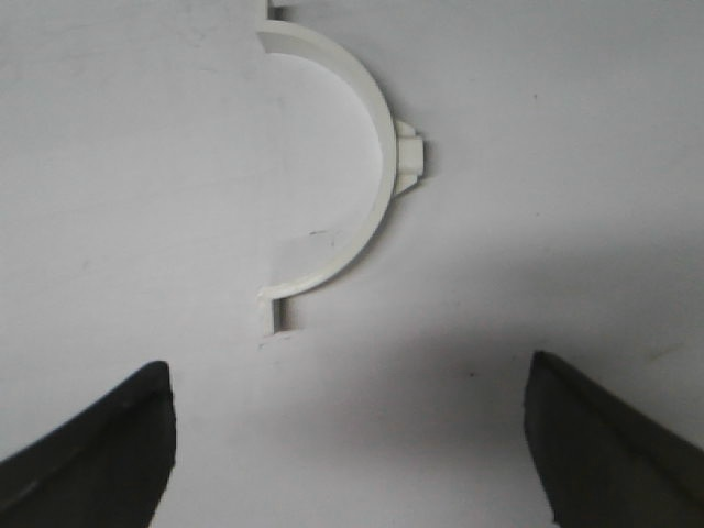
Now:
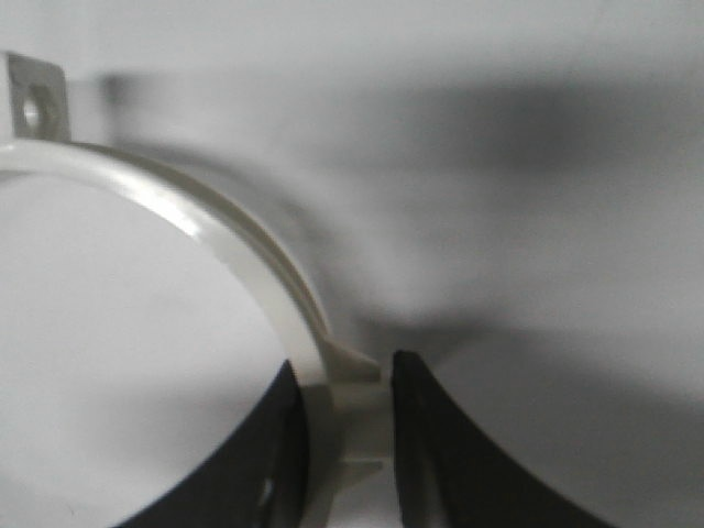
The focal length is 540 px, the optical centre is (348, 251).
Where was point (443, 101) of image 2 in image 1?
out of view
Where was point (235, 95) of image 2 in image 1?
out of view
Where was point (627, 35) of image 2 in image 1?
out of view
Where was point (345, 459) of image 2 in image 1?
moved
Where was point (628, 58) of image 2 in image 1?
out of view
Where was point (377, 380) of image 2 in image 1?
on the gripper
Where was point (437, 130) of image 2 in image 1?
out of view
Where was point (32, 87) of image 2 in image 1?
out of view
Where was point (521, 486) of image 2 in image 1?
on the gripper
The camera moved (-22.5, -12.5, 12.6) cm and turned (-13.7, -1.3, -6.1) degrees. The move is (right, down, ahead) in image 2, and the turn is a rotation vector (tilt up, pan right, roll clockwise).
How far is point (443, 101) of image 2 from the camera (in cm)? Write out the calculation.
Same point in image 1: out of view, so can't triangulate
Depth by eye ≈ 12.1 cm
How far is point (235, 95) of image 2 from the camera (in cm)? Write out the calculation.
Same point in image 1: out of view, so can't triangulate
Depth by eye ≈ 12.4 cm
